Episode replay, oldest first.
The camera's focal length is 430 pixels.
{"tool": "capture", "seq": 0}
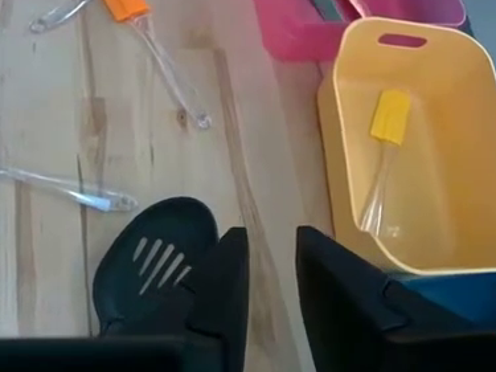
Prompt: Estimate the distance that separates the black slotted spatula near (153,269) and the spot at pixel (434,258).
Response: Around 24.2 centimeters.

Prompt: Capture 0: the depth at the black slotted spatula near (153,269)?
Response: Around 30.7 centimeters.

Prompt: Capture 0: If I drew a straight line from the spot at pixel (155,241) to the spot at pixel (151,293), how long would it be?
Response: Around 3.6 centimeters.

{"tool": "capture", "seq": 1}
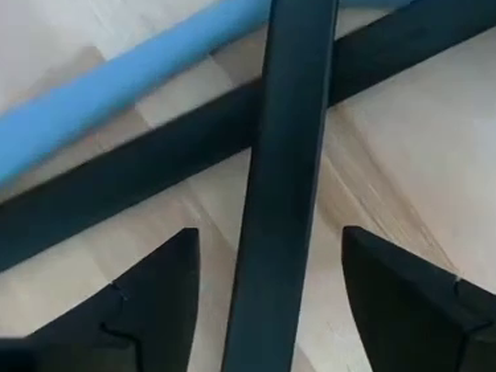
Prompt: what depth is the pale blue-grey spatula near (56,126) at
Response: Around 13.6 centimeters.

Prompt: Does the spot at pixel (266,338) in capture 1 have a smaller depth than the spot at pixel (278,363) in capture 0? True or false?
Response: True.

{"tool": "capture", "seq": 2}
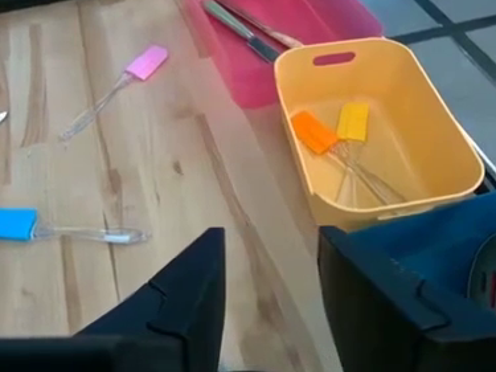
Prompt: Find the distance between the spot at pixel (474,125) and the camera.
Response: Around 167.9 centimeters.

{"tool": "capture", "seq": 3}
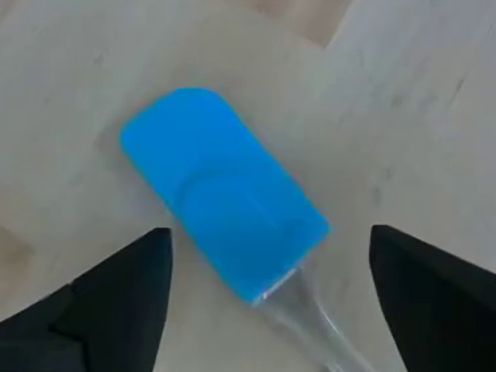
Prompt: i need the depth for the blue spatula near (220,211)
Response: Around 11.9 centimeters.

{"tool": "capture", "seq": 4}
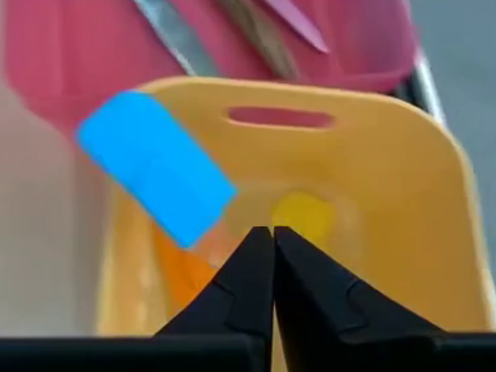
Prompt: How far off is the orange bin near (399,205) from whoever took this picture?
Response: Around 20.8 centimeters.

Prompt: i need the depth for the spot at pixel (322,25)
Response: Around 28.3 centimeters.

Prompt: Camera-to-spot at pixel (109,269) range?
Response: Around 16.2 centimeters.

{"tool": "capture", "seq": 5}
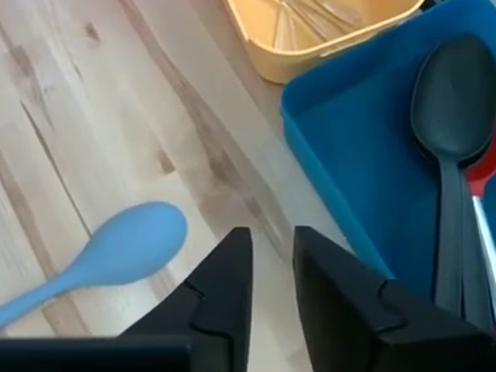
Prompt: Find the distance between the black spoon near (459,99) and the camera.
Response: Around 33.8 centimeters.

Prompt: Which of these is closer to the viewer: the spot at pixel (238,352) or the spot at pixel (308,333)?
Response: The spot at pixel (238,352).

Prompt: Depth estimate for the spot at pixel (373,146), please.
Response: Around 36.8 centimeters.

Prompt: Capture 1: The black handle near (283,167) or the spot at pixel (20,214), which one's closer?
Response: The black handle near (283,167).

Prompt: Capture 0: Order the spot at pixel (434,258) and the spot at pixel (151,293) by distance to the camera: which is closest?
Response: The spot at pixel (151,293).

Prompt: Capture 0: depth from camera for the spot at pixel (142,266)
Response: Around 30.4 centimeters.

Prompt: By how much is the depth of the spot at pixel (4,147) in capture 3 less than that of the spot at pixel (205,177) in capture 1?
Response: 2.3 centimeters.

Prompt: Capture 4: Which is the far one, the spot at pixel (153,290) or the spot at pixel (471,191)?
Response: The spot at pixel (153,290).

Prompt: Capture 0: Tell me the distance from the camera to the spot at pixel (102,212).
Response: Around 31.4 centimeters.

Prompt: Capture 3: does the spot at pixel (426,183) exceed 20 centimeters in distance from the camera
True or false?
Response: False.

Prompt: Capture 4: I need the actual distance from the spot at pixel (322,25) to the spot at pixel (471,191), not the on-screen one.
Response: Around 16.1 centimeters.

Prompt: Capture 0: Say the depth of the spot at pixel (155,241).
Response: Around 30.6 centimeters.

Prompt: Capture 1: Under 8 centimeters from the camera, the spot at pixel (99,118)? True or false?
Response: False.

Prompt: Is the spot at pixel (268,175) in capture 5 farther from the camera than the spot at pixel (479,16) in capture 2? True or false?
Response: False.

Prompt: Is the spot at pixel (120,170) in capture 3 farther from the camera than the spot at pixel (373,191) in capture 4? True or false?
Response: False.

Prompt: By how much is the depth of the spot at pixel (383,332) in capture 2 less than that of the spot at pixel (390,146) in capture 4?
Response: 11.9 centimeters.

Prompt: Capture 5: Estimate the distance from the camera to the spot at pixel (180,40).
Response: Around 38.8 centimeters.

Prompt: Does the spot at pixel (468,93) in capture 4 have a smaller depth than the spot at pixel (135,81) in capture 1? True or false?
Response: False.

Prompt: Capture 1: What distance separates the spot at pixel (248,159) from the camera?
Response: Around 14.3 centimeters.

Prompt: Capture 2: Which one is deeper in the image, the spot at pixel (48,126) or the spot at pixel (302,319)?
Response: The spot at pixel (48,126).

